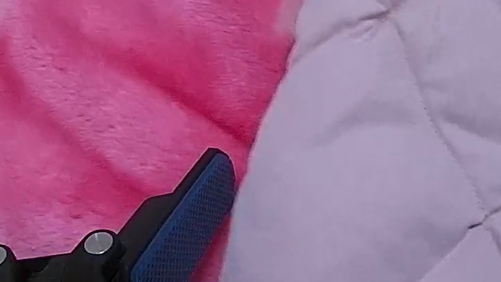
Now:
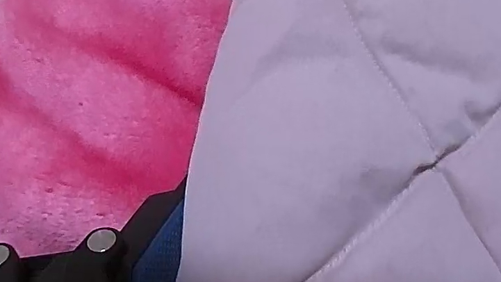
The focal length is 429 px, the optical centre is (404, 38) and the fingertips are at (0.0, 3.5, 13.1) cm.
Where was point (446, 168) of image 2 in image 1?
[492, 226]
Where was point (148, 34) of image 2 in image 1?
[187, 59]
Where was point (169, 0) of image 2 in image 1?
[214, 27]
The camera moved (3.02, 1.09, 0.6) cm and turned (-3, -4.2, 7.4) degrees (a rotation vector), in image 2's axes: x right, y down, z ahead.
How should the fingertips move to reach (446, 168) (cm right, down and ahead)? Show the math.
Match in image 1: (492, 226)
Lens distortion: too large to triangulate
Estimated depth ≈ 10.2 cm
Right of the camera = (x − centre x) × depth / focal length = (446 − 404) × 10.2 / 429 = 1.0 cm
Down from the camera = (y − centre y) × depth / focal length = (168 − 38) × 10.2 / 429 = 3.1 cm
Offset = (right, down, depth) − fingertips = (1.0, 3.1, 10.2) − (0.0, 3.5, 13.1) = (1.0, -0.4, -2.9) cm
Between the fingers? maybe
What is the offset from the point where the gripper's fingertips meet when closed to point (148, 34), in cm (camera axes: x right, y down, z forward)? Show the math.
Match in image 1: (187, 59)
Lens distortion: too large to triangulate
Estimated depth ≈ 14.0 cm
Right of the camera ≈ -9.6 cm
Down from the camera ≈ -0.1 cm
Offset = (right, down, depth) − fingertips = (-9.6, -0.1, 14.0) − (0.0, 3.5, 13.1) = (-9.6, -3.6, 0.9) cm
Between the fingers? no
